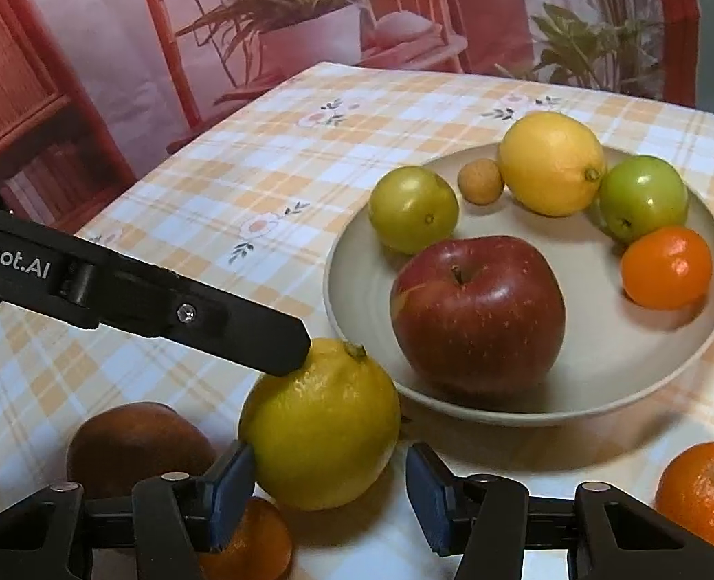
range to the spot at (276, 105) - 55 centimetres
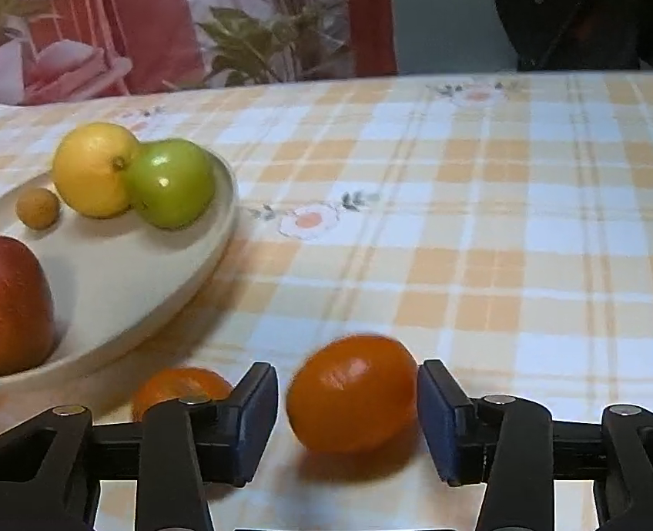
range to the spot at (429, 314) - 22 centimetres
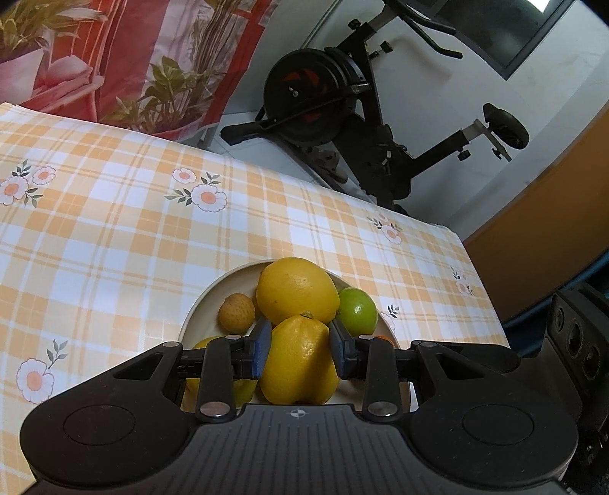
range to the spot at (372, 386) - 7 centimetres
